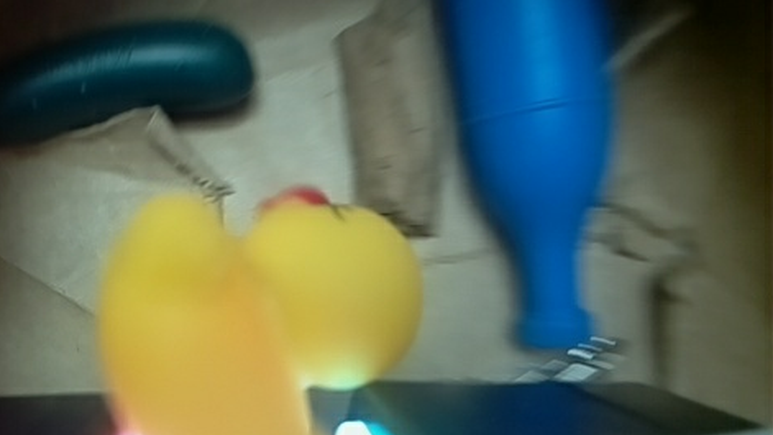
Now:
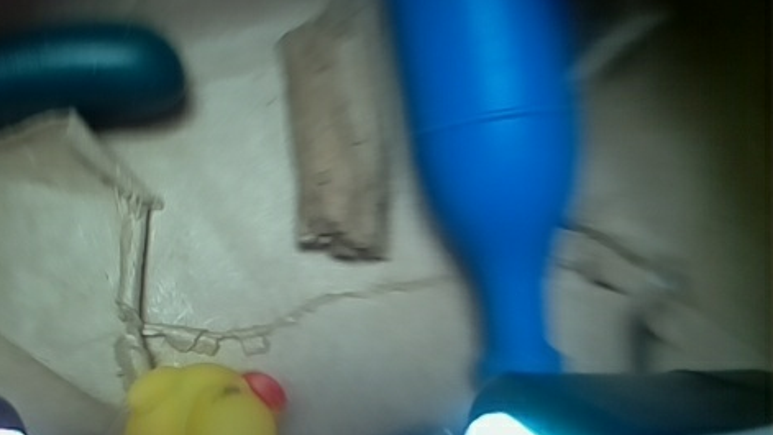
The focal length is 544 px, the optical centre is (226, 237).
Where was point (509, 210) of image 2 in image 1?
[551, 191]
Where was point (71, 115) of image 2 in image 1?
[154, 109]
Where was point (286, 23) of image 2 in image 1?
[341, 20]
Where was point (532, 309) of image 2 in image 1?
[569, 276]
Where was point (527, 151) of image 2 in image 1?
[568, 139]
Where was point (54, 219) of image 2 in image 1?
[135, 204]
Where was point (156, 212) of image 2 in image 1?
[228, 197]
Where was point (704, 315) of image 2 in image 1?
[713, 279]
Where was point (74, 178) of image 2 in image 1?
[152, 166]
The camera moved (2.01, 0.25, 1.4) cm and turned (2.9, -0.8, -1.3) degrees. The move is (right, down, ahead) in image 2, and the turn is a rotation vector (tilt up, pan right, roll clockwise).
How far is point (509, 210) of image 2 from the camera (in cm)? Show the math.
Same point in image 1: (551, 191)
Lens distortion: too large to triangulate
Estimated depth ≈ 10.8 cm
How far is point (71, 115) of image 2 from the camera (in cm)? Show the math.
Same point in image 1: (154, 109)
Lens distortion: small
Without the rotation = (154, 109) rotated by (-2.9, 0.8, 1.3) degrees = (165, 136)
Parallax in x = 165 - 71 = 94 px
Pixels from centre = 165 - 226 = -61 px
Depth = (focal length · move right - pixels from centre · move ahead) / parallax = (544 · 2.01 - (-61) · 1.4) / 94 = (1093.44 - (-85.4)) / 94 = 1178.84 / 94 = 12.5 cm
